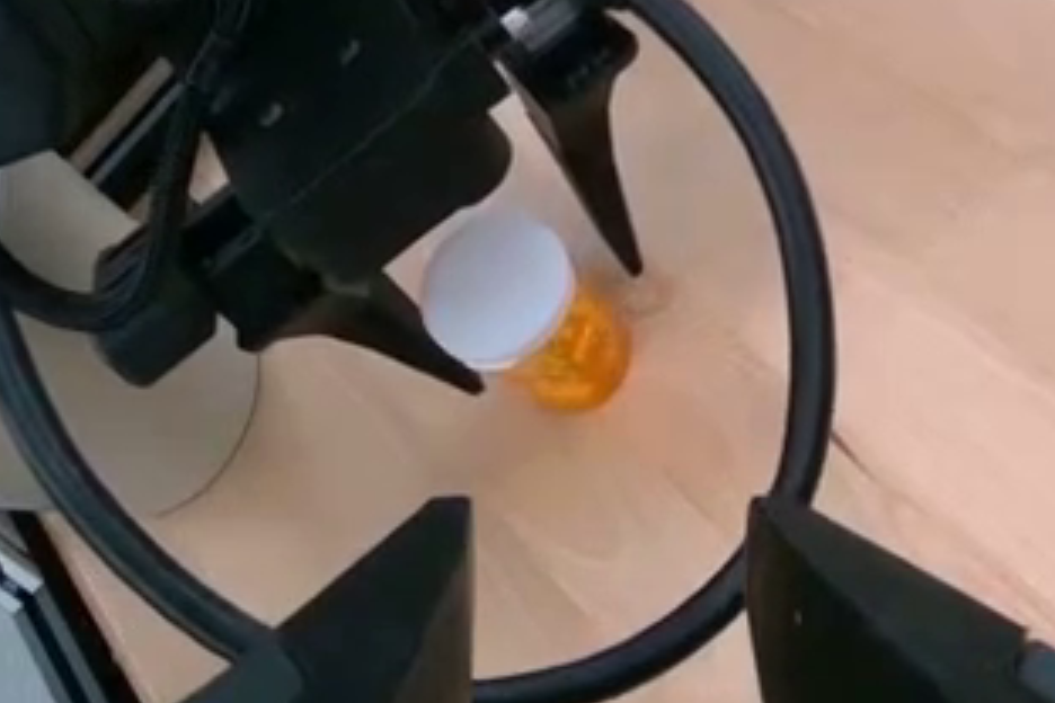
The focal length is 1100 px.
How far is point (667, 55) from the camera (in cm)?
38.1
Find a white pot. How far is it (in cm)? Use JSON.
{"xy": [160, 434], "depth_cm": 37.5}
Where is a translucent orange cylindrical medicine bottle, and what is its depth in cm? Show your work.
Pixel: (519, 319)
Edge pixels: (499, 373), (563, 250)
Apparent size = √((563 - 499)² + (373 - 250)²) = 139 px
Physical size ≈ 3.8 cm
Distance = focal length × physical size / apparent size = 1100 × 3.8 / 139 = 30.1 cm
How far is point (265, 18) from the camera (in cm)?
21.6
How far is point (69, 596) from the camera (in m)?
0.418
